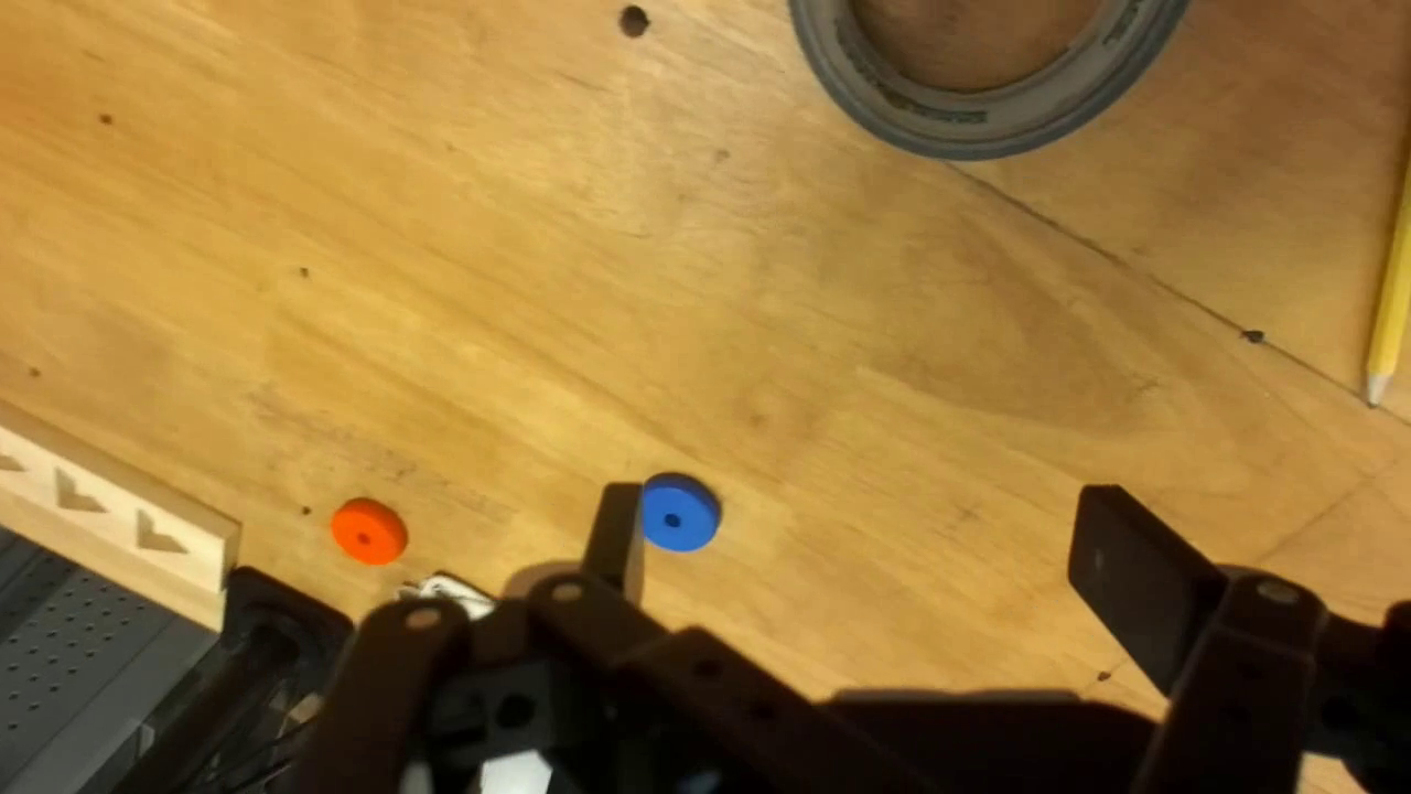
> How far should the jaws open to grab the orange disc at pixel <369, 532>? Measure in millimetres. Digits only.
40
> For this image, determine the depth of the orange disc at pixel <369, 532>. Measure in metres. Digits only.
0.412
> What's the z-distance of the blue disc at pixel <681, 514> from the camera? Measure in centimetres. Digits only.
35.0
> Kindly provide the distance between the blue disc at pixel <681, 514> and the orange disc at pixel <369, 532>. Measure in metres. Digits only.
0.174
